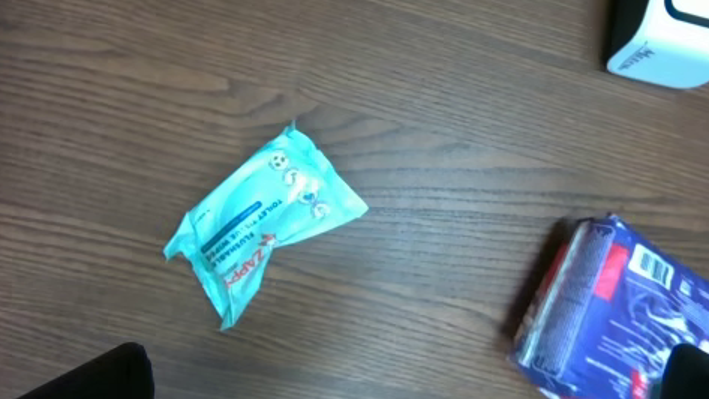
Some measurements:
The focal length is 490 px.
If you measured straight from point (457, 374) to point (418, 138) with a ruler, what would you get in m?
Approx. 0.180 meters.
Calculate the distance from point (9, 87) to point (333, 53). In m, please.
Approx. 0.224 meters.
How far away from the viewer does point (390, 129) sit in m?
Approx. 0.371 meters.
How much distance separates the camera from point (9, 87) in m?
Approx. 0.353 meters.
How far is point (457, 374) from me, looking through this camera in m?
Approx. 0.359 meters.
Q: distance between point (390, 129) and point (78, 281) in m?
Approx. 0.241 meters.
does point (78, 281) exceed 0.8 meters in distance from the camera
No.
